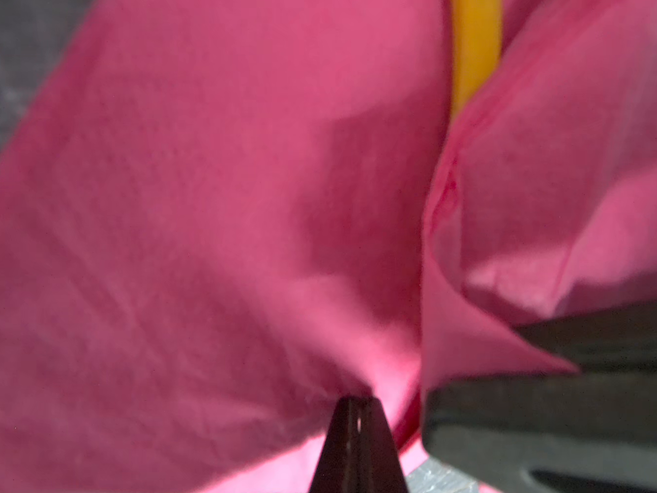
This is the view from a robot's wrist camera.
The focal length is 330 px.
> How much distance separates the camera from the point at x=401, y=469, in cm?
It's about 7.0 cm away.
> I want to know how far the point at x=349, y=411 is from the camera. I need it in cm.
It's 8.7 cm away.
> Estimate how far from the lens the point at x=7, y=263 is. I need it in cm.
It's about 5.3 cm away.
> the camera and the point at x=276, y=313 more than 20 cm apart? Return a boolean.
False
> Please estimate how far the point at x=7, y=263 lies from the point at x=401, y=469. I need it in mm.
I'd say 76 mm.
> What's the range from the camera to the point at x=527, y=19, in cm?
The point at x=527, y=19 sits about 5.5 cm away.
